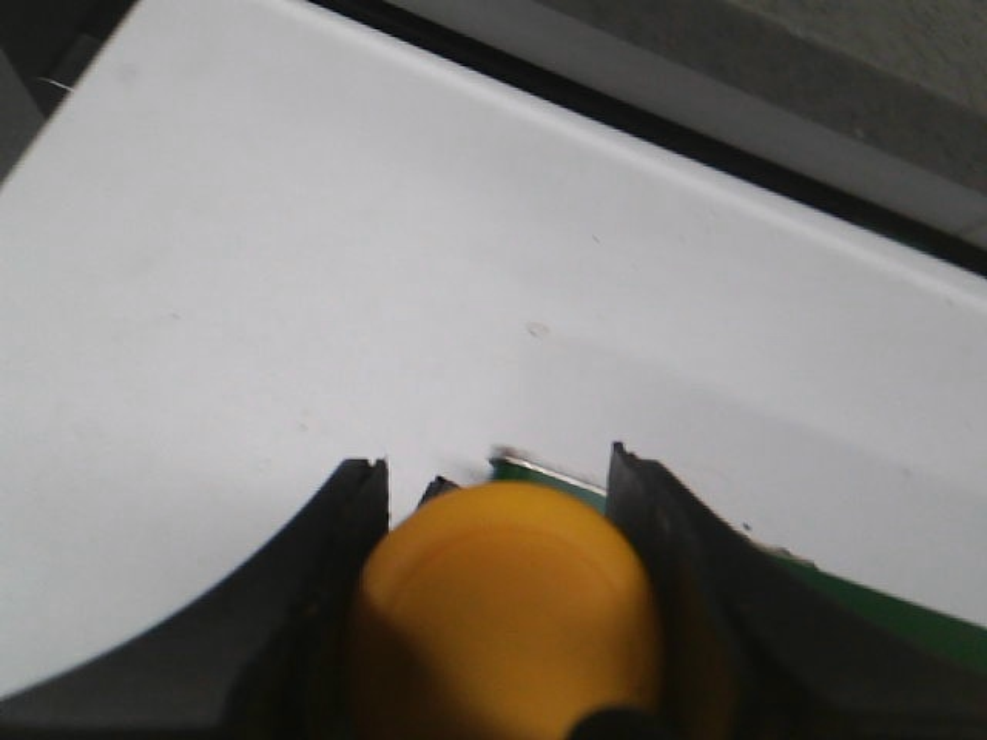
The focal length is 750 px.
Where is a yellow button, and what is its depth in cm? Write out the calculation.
Location: (505, 617)
Edges: (353, 611), (656, 611)
Size in the image = 656 - 353 = 303 px
True size ~ 3.9 cm
Distance = focal length * true size / size in the image = 750 * 3.9 / 303 = 9.7 cm
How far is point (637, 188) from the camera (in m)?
0.365
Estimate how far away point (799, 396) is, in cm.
34.5
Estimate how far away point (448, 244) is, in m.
0.338
